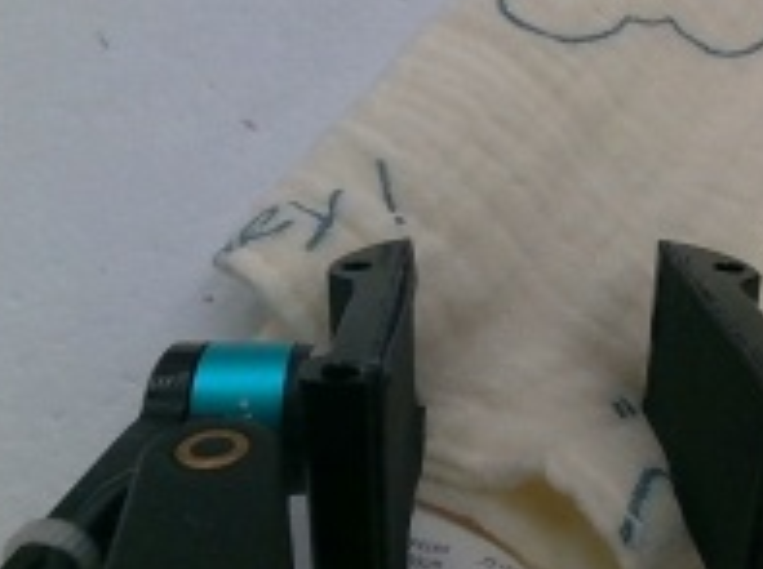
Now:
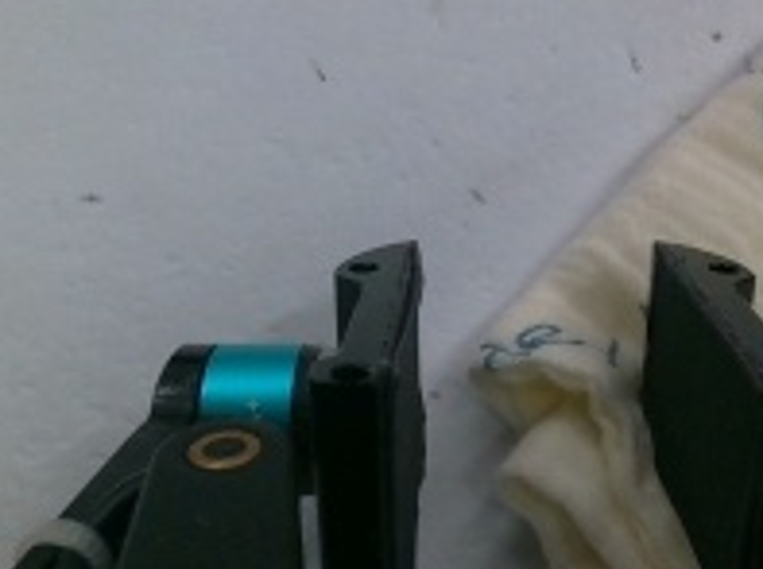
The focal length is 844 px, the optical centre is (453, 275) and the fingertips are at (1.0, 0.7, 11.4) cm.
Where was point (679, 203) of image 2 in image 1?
[420, 78]
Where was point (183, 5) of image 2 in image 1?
out of view
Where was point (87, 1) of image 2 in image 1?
out of view
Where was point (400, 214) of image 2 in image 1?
[179, 151]
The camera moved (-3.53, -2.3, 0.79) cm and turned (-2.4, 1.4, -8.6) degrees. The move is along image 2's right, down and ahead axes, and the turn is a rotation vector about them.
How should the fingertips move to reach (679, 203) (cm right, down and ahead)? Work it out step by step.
Same point in image 1: (420, 78)
Lens distortion: small
Corrected for the turn = (420, 78) rotated by (2.4, -1.4, 8.6) degrees = (432, 36)
Shift in x = 432 - 679 = -247 px
Pixels from centre = 432 - 453 = -21 px
Depth = (focal length * move right - pixels from centre * move ahead) / shift = (844 * (-3.53) - (-21) * 0.79) / (-247) = (-2979.32 - (-16.59)) / (-247) = -2962.73 / (-247) = 12.0 cm
Right of the camera = (x - centre x) * depth / focal length = (679 - 453) * 12.0 / 844 = 3.2 cm
Down from the camera = (y - centre y) * depth / focal length = (203 - 275) * 12.0 / 844 = -1.0 cm
Offset = (right, down, depth) - fingertips = (3.2, -1.0, 12.0) - (1.0, 0.7, 11.4) = (2.2, -1.7, 0.6) cm
Is that point where the fingertips would close? maybe
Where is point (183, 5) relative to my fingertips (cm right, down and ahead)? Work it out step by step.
Same point in image 1: out of view, so can't triangulate
Estimated depth ≈ 13.3 cm
Right of the camera = (x - centre x) * depth / focal length = (183 - 453) * 13.3 / 844 = -4.3 cm
Down from the camera = (y - centre y) * depth / focal length = (5 - 275) * 13.3 / 844 = -4.3 cm
Offset = (right, down, depth) - fingertips = (-4.3, -4.3, 13.3) - (1.0, 0.7, 11.4) = (-5.3, -5.0, 1.9) cm
Is that point where the fingertips would close? no
